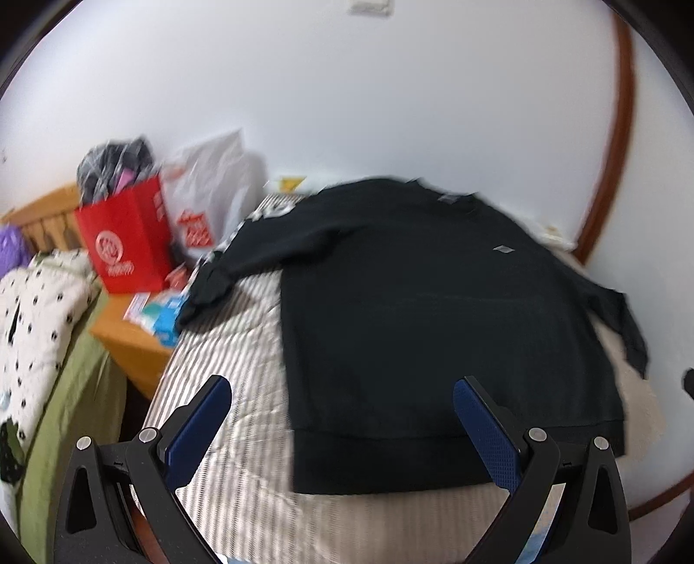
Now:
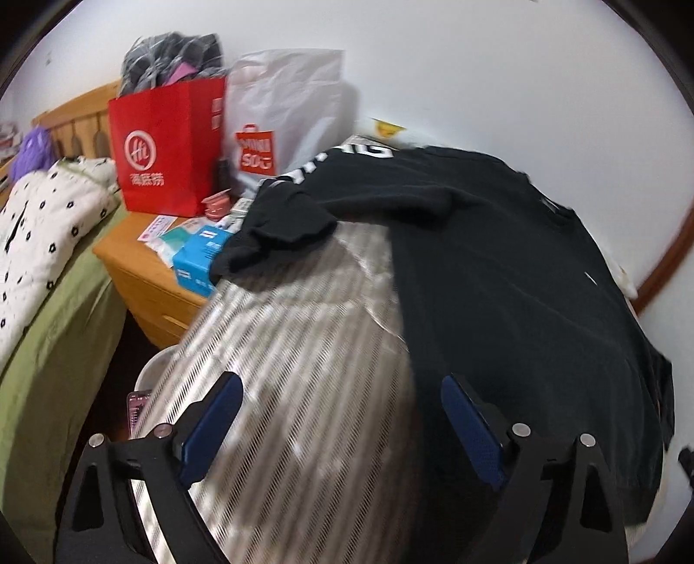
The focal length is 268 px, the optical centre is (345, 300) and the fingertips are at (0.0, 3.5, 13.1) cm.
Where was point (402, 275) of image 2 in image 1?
[295, 302]
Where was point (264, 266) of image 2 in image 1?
[201, 318]
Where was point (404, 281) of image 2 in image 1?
[297, 307]
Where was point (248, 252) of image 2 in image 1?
[189, 312]
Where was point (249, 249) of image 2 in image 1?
[190, 310]
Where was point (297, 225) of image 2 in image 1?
[213, 290]
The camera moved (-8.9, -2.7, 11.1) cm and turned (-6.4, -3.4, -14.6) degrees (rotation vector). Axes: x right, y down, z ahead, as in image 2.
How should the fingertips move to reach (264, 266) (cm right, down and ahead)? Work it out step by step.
In image 1: (201, 318)
Lens distortion: too large to triangulate
Estimated depth ≈ 17.1 cm
Right of the camera ≈ -5.4 cm
Down from the camera ≈ -2.3 cm
Offset = (right, down, depth) - fingertips = (-5.4, -2.3, 17.1) - (0.0, 3.5, 13.1) = (-5.4, -5.8, 4.0) cm
If I closed now, would that point be between the fingertips? no
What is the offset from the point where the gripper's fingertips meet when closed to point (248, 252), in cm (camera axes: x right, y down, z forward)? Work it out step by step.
In image 1: (189, 312)
Lens distortion: too large to triangulate
Estimated depth ≈ 16.0 cm
Right of the camera ≈ -6.1 cm
Down from the camera ≈ -3.0 cm
Offset = (right, down, depth) - fingertips = (-6.1, -3.0, 16.0) - (0.0, 3.5, 13.1) = (-6.1, -6.5, 2.9) cm
If I closed now, would that point be between the fingertips? no
